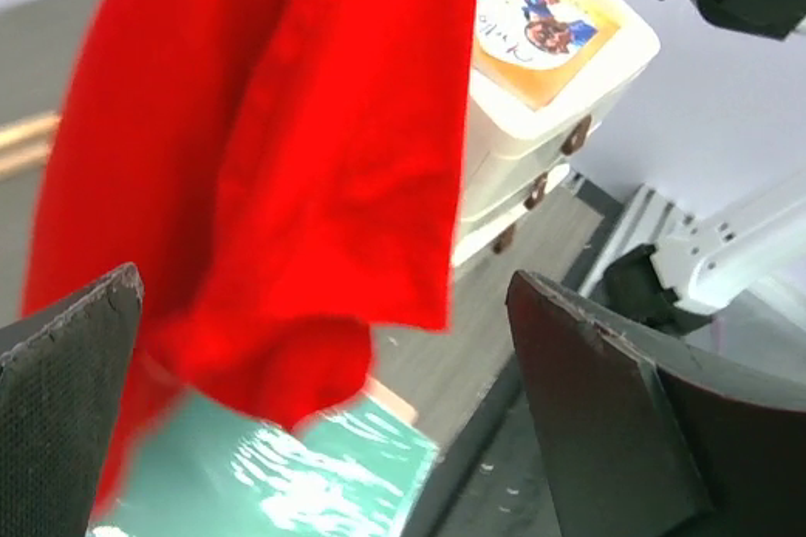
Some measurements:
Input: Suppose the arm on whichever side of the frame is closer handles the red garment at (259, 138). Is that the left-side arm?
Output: Yes.
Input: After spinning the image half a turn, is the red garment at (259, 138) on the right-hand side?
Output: Yes.
